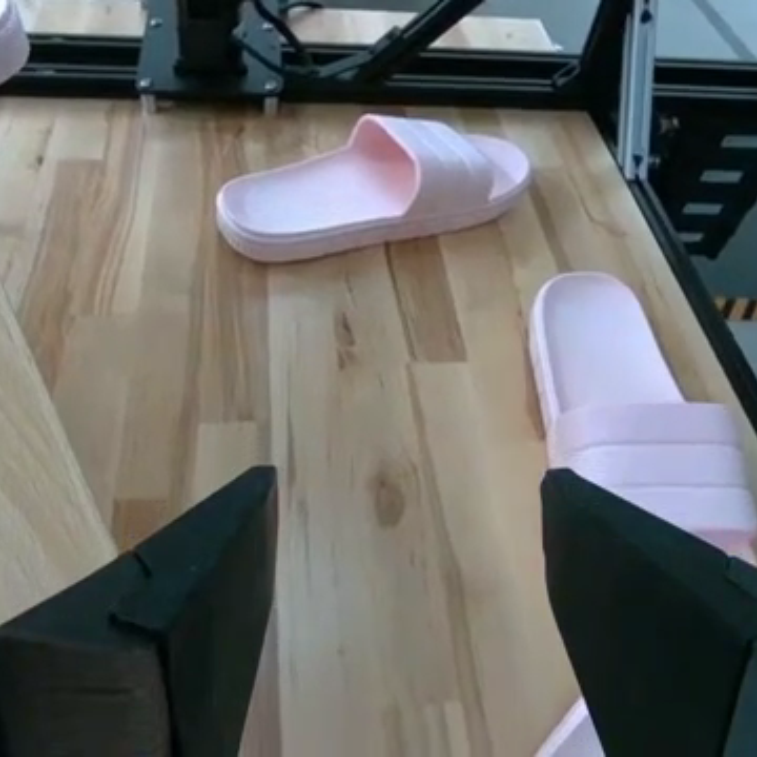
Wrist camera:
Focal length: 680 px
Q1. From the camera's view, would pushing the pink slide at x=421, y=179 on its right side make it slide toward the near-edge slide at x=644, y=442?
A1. no

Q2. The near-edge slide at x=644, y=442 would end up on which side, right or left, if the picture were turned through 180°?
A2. left

